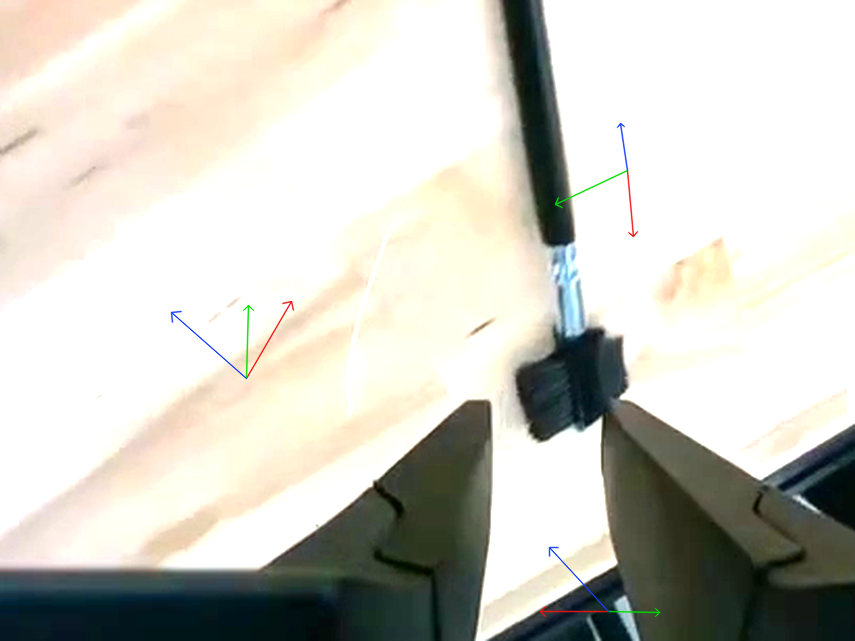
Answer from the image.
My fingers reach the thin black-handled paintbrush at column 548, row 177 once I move 0.1 cm to the left, 3.8 cm up and 1.3 cm forward.
